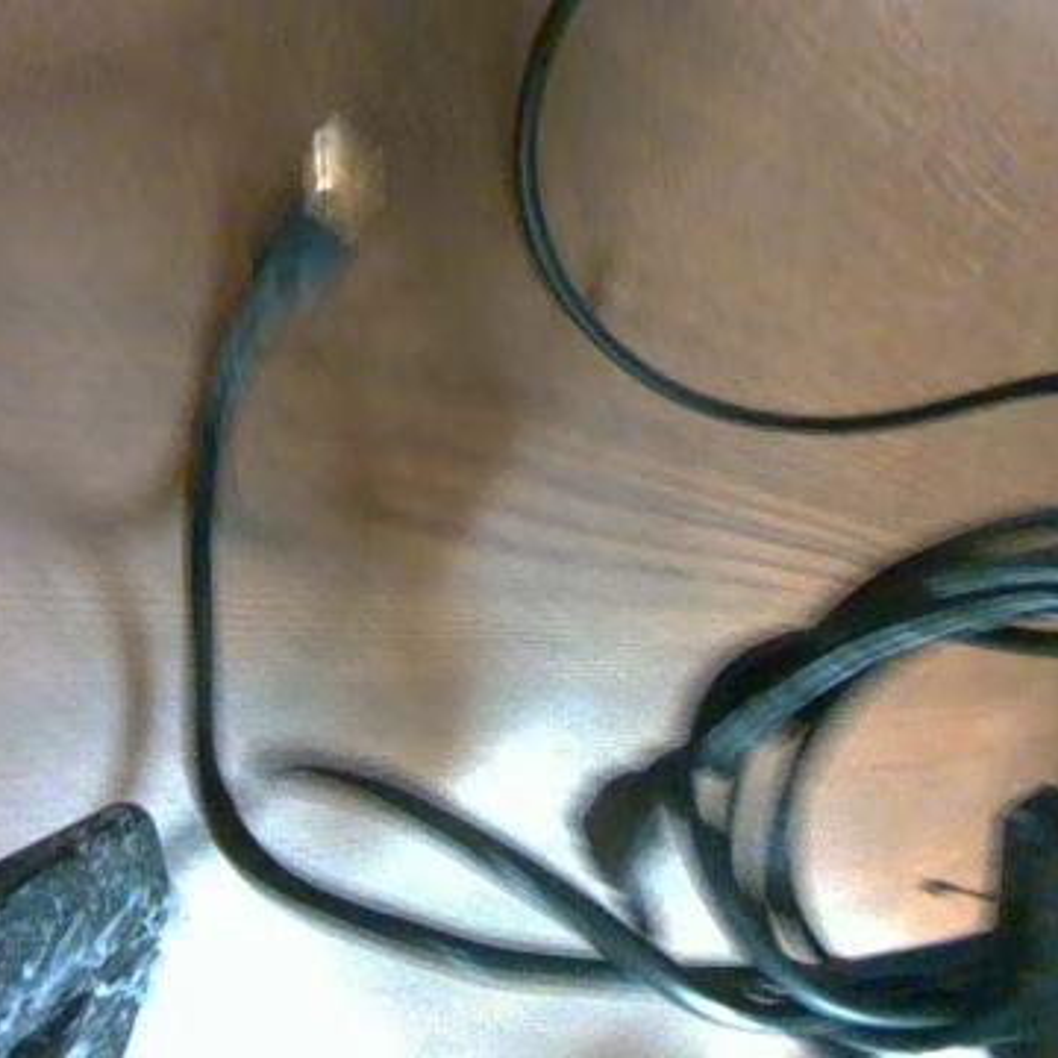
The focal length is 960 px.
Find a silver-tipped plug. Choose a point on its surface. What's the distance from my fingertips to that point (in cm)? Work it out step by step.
Where the fingertips would meet: pixel (633, 868), depth ≈ 9.5 cm
Silver-tipped plug: pixel (342, 180), depth ≈ 21.0 cm
Forward = object depth - fingertip depth = 21.0 - 9.5 = 11.5 cm
Right of the fingertips ≈ -6.6 cm
Down from the fingertips ≈ -11.1 cm
Distance = sqrt(forward^2 + right^2 + down^2) = sqrt(11.5^2 + (-6.6)^2 + (-11.1)^2) = 17.3 cm
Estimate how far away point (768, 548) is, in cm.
37.4
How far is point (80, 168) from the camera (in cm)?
17.5
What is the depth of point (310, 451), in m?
0.225
